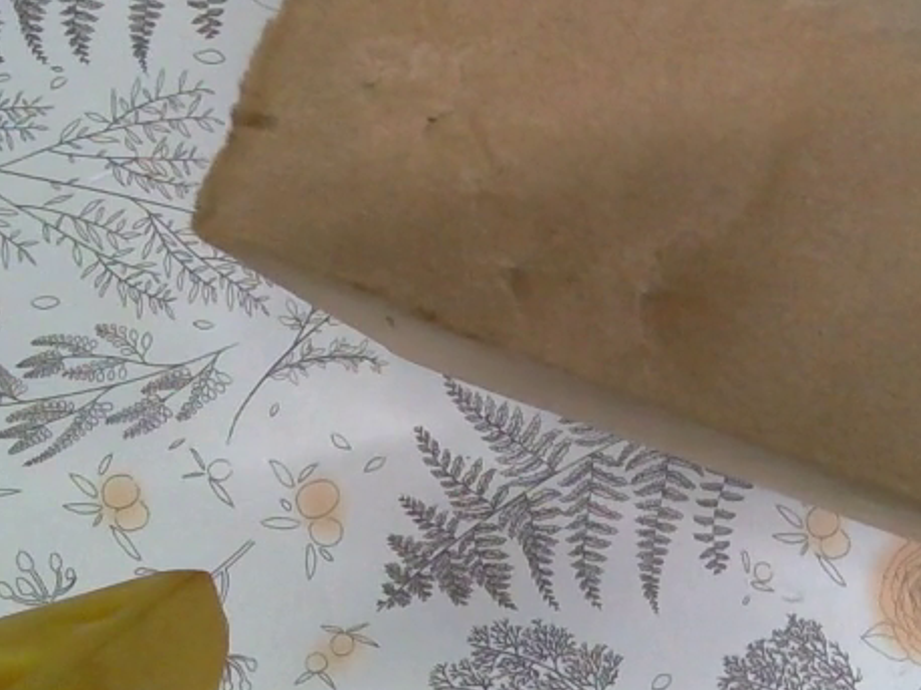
Q1. How far is the brown box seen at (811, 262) in front of your fingers, counting only the direction they point?
A. 1.7 cm
B. 3.0 cm
C. 5.3 cm
D. 9.4 cm
A1. A.

Q2. Do the fingers need to come up or go down in the wrist cam's view to aim at the brown box?
A. up
B. down
A2. A.

Q3. Operator question: is the brown box to the gripper's left in this view?
A. No
B. Yes
A3. A.

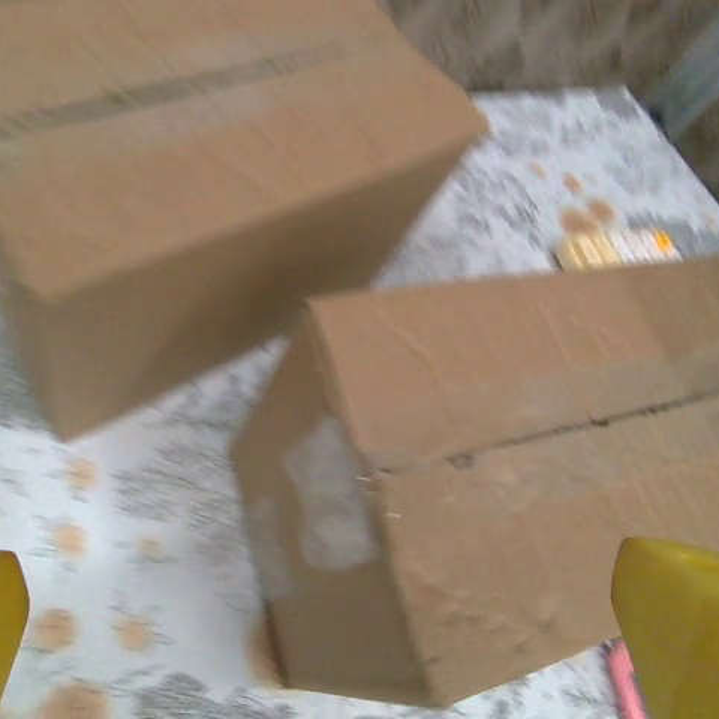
Q4. How far is the box seen at (453, 450) in front of your fingers, counting only the direction they point?
A. 5.5 cm
B. 9.4 cm
C. 16.0 cm
D. 3.2 cm
A4. B.

Q5. Operator question: is the box seen at (453, 450) to the gripper's left in this view?
A. Yes
B. No
A5. B.

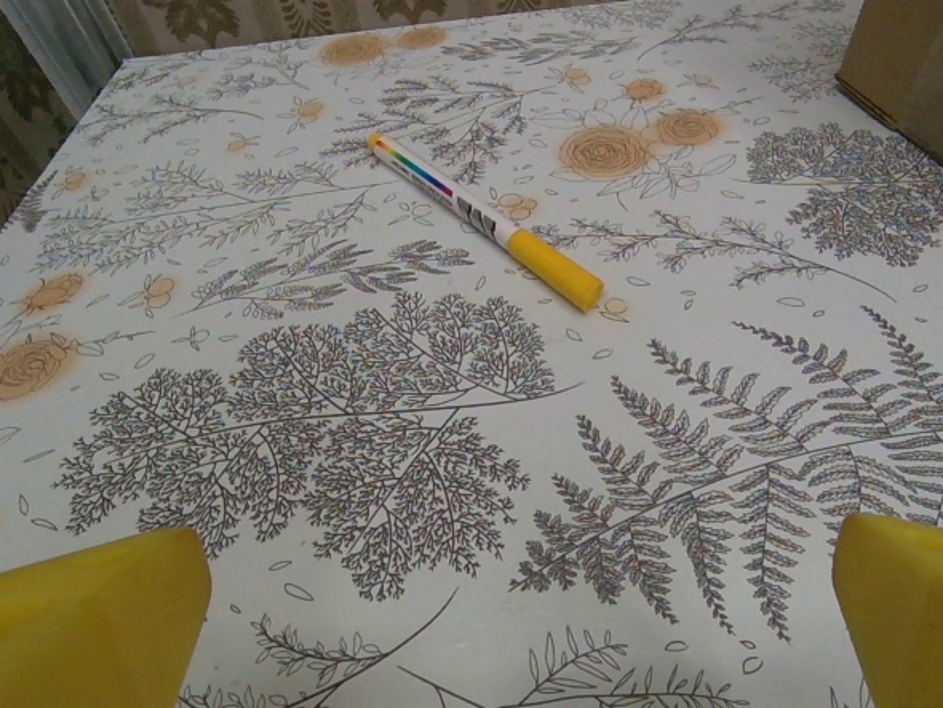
Q6. How far is the brown box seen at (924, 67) in front of your fingers, counting only the direction they point?
A. 19.6 cm
B. 30.2 cm
A6. A.

Q7. Operator question: is the brown box to the gripper's left in this view?
A. No
B. Yes
A7. A.

